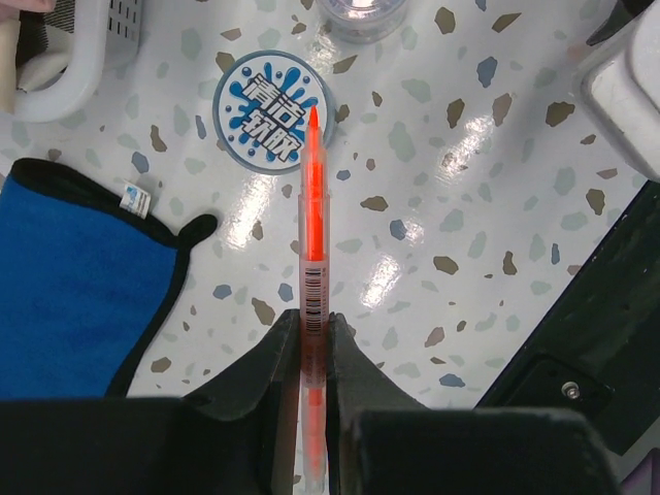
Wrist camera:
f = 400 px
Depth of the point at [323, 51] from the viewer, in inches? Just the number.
10.5
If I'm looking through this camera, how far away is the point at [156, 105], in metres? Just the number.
0.282
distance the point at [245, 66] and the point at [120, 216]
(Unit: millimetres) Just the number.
160
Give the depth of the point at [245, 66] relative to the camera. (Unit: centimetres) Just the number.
20.6
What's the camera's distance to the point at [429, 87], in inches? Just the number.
10.6
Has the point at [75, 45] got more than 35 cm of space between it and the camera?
No
